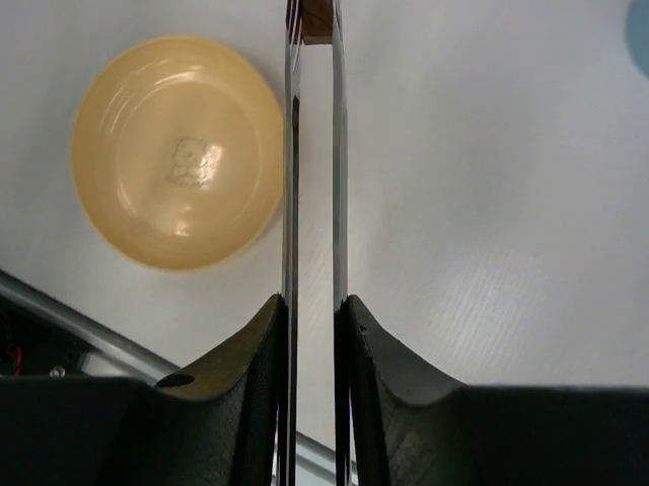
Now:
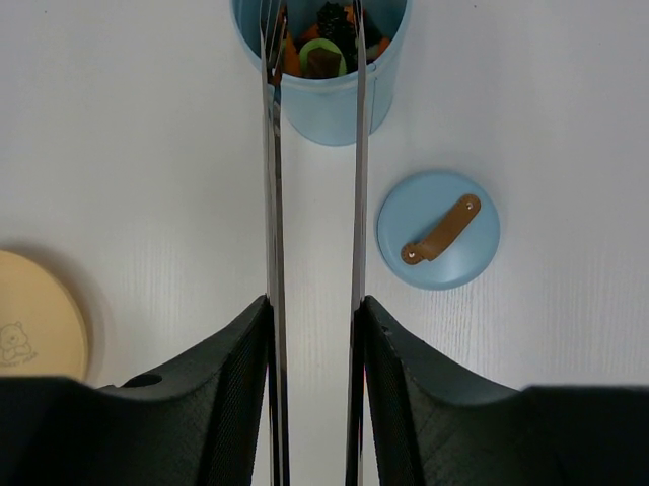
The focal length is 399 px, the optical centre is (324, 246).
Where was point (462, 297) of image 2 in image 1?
out of view
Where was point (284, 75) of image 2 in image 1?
moved
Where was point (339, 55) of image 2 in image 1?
out of view
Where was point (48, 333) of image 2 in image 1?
[234, 166]
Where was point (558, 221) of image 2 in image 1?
out of view
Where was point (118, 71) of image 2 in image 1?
out of view
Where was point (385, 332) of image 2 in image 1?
on the gripper
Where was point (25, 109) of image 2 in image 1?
out of view
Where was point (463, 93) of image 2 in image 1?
out of view
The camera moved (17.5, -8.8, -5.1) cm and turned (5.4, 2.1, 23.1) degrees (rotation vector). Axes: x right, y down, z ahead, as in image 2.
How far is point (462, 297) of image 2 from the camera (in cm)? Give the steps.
Match in image 1: out of view, so can't triangulate
Depth ≈ 36.6 cm
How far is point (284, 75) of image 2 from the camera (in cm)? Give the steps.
Match in image 1: it moved, so can't triangulate
Depth ≈ 22.5 cm
